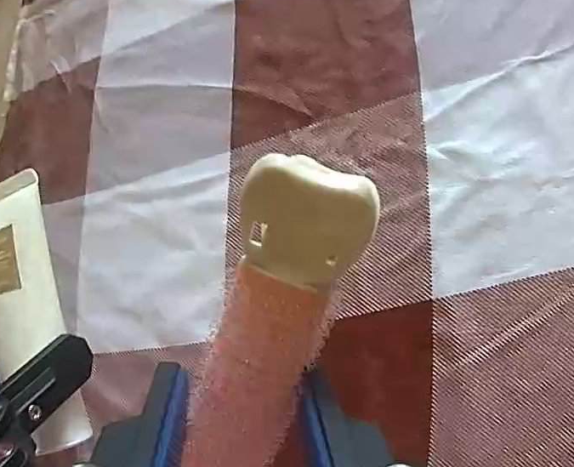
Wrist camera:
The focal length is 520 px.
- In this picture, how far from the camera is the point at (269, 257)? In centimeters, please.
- 10.6 centimeters
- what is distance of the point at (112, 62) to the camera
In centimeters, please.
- 33.2 centimeters
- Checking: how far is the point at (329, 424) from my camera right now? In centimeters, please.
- 9.6 centimeters
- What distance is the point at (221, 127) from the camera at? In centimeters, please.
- 29.0 centimeters
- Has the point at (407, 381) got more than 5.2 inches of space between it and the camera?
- yes
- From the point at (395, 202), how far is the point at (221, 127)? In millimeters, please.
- 109 millimeters
